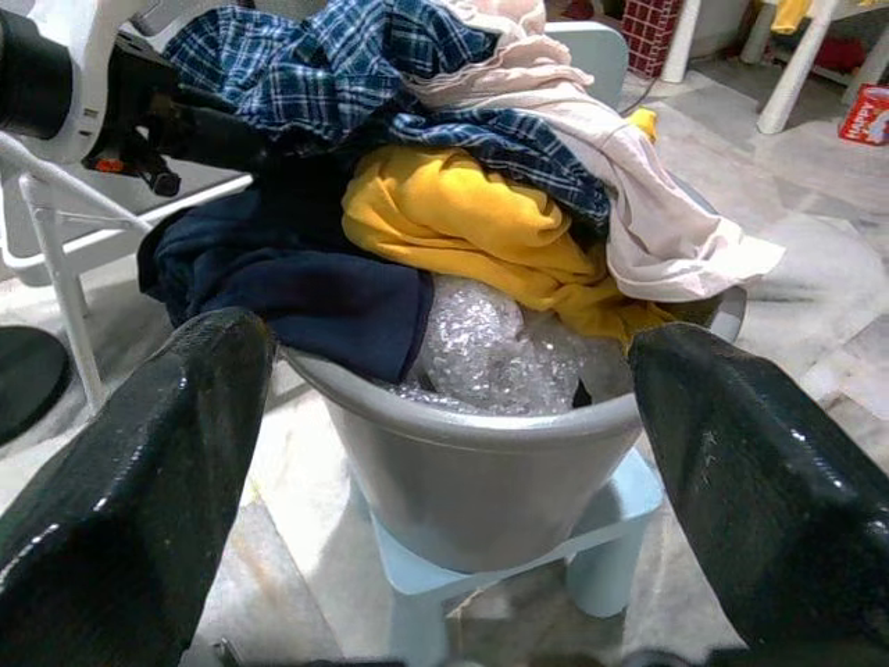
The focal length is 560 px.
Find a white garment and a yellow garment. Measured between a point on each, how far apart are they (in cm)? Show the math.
White garment: pixel (674, 250), depth ≈ 33.7 cm
Yellow garment: pixel (424, 207), depth ≈ 31.7 cm
Offset across the image ≈ 15.1 cm
Depth offset = 33.7 - 31.7 = 2.0 cm
Total distance = √(offset across the image² + depth offset²) = √(15.1² + 2.0²) = 15.2 cm
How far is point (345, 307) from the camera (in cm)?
31.3
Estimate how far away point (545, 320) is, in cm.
35.9
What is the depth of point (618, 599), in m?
0.754
